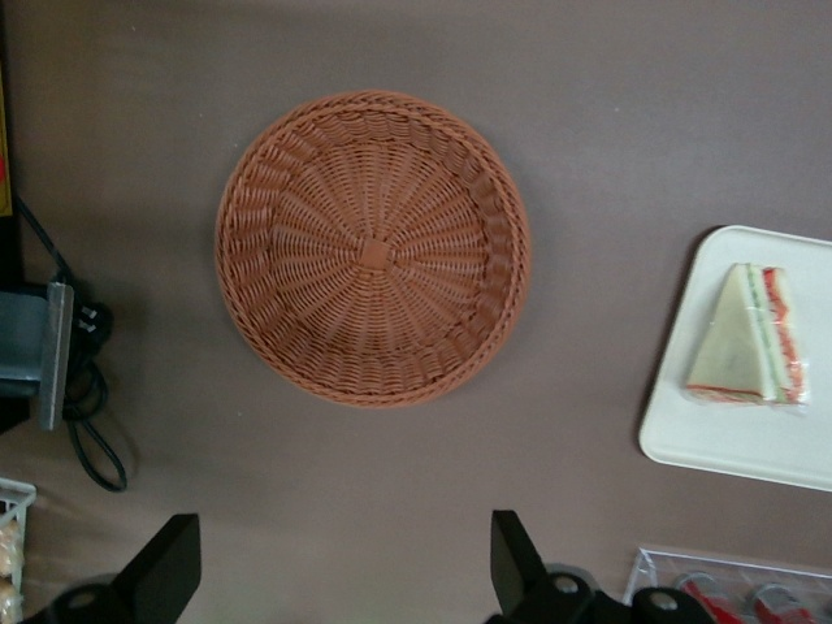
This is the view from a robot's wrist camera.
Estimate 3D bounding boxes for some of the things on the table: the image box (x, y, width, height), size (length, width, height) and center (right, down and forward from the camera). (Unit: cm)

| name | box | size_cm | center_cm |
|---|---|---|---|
| brown wicker basket | [216, 91, 314, 316] | [28.5, 28.2, 5.7] | [-4.0, -5.3, 49.4] |

